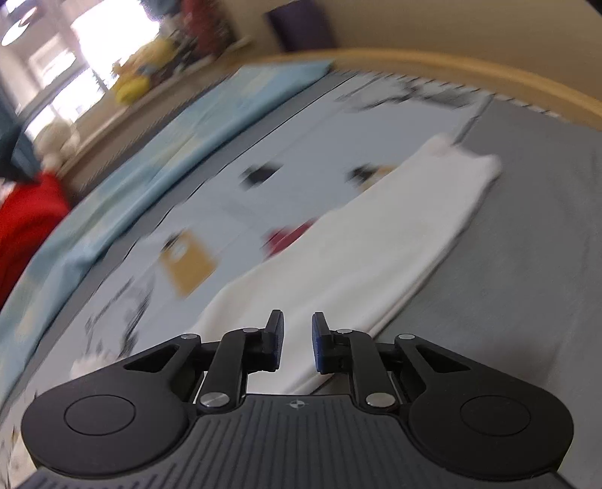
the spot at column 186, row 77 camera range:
39.0 inches
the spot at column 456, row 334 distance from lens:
7.3 inches
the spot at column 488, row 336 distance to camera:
6.8 inches
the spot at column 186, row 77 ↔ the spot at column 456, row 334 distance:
51.2 inches
